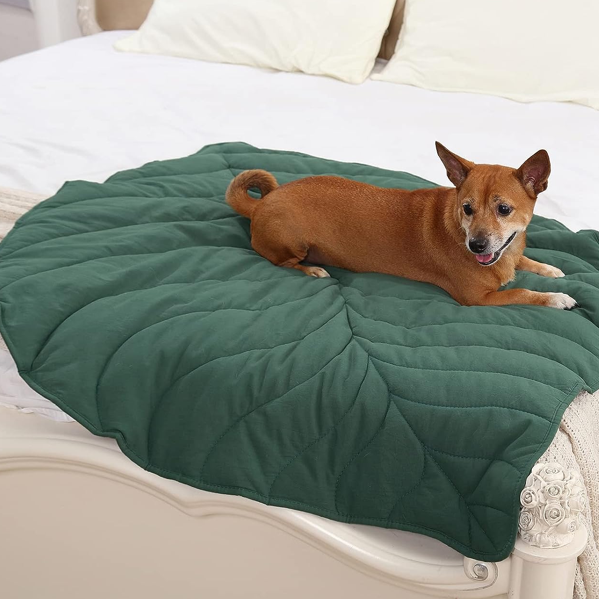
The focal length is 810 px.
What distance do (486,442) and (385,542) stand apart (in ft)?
0.60

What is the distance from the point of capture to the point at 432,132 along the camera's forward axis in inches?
79.5

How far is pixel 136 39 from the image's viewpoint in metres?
2.72

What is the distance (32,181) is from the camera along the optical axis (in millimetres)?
1720

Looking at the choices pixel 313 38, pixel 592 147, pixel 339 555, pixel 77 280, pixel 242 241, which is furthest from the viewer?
pixel 313 38

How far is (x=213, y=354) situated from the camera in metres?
1.08

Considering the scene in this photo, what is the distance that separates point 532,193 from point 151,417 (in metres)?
0.67

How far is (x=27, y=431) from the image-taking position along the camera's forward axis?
1146 millimetres

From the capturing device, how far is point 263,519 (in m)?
1.06

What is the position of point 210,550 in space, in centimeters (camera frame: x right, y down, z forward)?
(-12, 35, 113)

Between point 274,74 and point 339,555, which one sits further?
point 274,74

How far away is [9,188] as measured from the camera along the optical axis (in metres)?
1.66

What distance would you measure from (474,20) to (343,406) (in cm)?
170

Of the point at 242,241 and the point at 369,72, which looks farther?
the point at 369,72

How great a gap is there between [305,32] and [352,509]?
1853mm

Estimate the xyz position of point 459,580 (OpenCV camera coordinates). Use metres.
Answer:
(0.19, 0.33, 0.96)

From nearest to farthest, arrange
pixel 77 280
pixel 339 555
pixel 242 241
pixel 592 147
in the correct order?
pixel 339 555
pixel 77 280
pixel 242 241
pixel 592 147

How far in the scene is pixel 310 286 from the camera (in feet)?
4.18

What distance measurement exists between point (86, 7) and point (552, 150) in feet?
6.68

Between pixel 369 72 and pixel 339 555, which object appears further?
pixel 369 72

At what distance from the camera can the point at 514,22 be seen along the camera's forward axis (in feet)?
7.53

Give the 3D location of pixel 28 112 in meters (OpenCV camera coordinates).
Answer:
(-0.72, -0.49, 2.13)

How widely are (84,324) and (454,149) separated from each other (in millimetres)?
1095
